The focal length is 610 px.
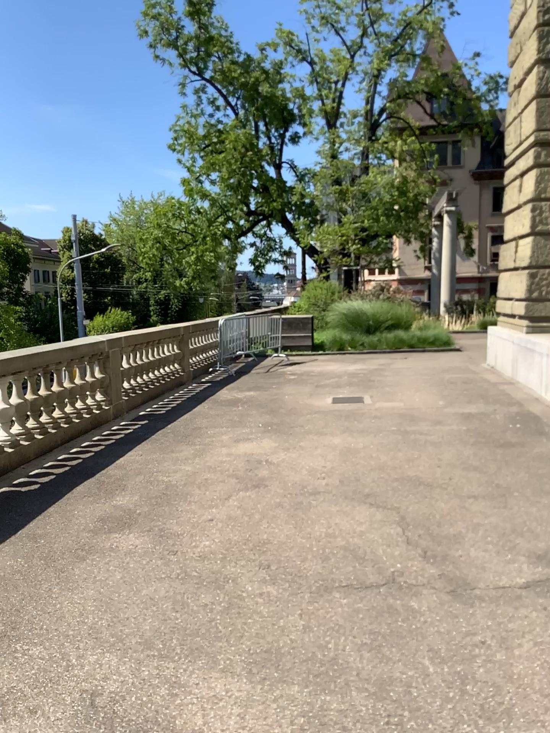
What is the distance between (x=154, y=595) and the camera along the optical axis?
10.4 feet

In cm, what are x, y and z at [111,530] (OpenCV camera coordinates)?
(-110, 116, 413)

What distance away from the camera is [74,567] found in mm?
3570

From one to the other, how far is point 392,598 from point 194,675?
3.50 feet

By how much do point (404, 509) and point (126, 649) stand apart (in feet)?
7.07

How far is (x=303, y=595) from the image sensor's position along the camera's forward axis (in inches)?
121

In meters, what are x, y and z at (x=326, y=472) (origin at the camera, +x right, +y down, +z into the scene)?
(0.43, 0.94, 4.99)

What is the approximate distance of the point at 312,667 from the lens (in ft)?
8.14

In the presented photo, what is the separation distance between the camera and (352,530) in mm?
3881

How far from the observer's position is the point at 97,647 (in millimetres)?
2727

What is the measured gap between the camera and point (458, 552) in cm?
349

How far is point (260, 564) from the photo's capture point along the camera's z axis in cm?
346

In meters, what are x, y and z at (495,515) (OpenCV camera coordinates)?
(1.47, 1.04, 4.02)

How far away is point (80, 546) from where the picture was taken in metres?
3.87

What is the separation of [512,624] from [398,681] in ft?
2.28
